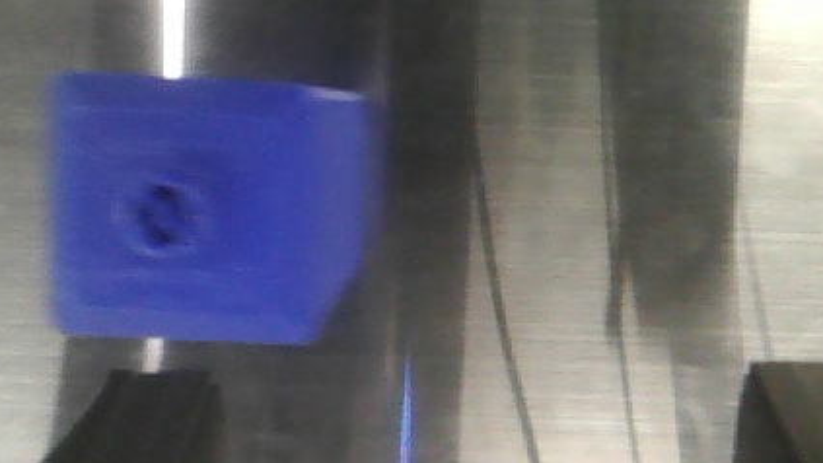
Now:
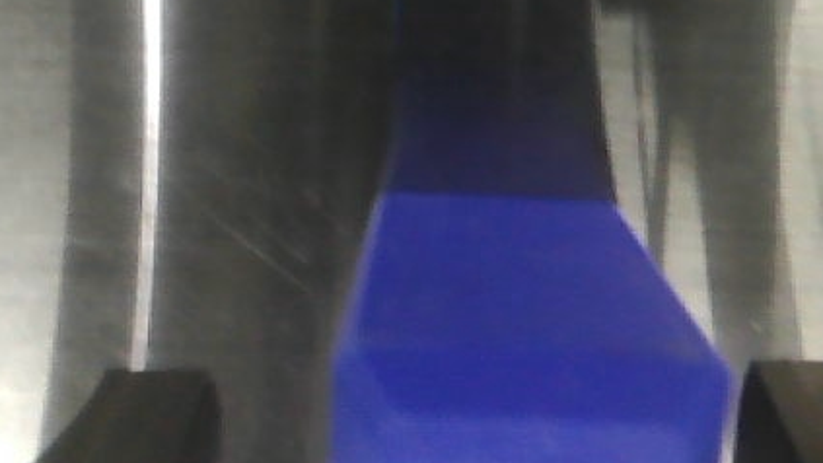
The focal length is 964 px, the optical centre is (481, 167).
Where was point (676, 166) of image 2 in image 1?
[373, 53]
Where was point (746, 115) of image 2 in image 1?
[421, 16]
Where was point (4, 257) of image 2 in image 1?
out of view
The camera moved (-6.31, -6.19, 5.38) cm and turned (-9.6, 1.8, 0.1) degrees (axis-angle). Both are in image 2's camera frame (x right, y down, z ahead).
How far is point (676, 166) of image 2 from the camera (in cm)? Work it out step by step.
Same point in image 1: (373, 53)
Lens distortion: small
Without the rotation = (373, 53) rotated by (9.6, -1.8, -0.1) degrees = (337, -116)
Shift in x = 337 - 676 = -339 px
Pixels from centre = 337 - 481 = -144 px
Depth = (focal length · move right - pixels from centre · move ahead) / shift = (964 · (-6.31) - (-144) · 5.38) / (-339) = (-6082.84 - (-774.72)) / (-339) = -5308.12 / (-339) = 15.7 cm
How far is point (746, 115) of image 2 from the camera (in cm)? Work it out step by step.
Same point in image 1: (421, 16)
Lens distortion: small
Without the rotation = (421, 16) rotated by (9.6, -1.8, -0.1) degrees = (387, -156)
Shift in x = 387 - 746 = -359 px
Pixels from centre = 387 - 481 = -94 px
Depth = (focal length · move right - pixels from centre · move ahead) / shift = (964 · (-6.31) - (-94) · 5.38) / (-359) = (-6082.84 - (-505.72)) / (-359) = -5577.12 / (-359) = 15.5 cm
